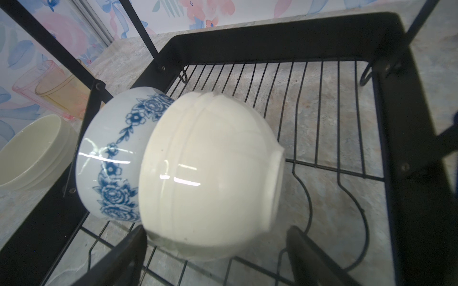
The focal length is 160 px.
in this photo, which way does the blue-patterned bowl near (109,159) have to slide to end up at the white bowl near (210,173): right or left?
right
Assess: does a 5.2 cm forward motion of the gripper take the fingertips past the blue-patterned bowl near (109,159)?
yes
